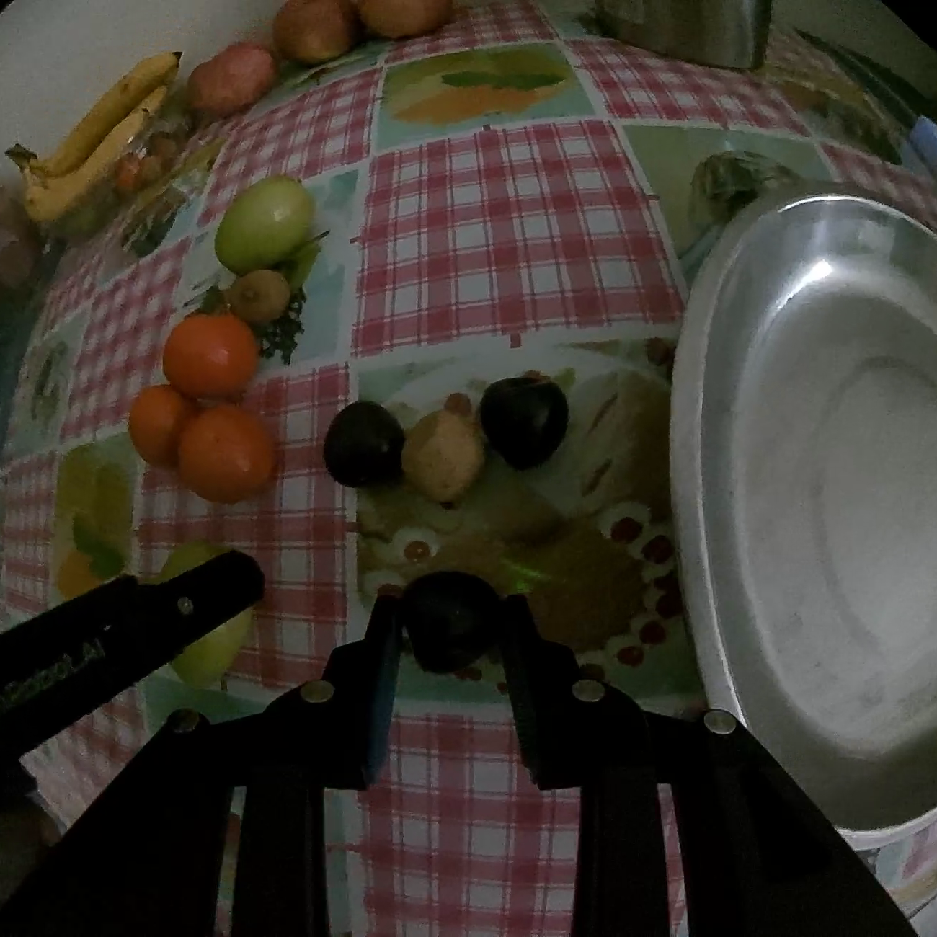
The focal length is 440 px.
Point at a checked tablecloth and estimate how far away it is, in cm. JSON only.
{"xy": [506, 215], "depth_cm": 15.0}
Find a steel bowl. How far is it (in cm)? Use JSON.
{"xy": [722, 447], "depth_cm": 10.9}
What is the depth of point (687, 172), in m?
0.131
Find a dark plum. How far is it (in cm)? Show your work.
Position in the image: (453, 618)
Opposite edges: (406, 635), (503, 603)
Size in the image = sqrt((503 - 406)^2 + (635 - 603)^2) = 102 px
Real size: about 2.7 cm
Depth = focal length * real size / size in the image = 440 * 2.7 / 102 = 11.6 cm
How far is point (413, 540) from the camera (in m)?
0.142
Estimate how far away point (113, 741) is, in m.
0.169
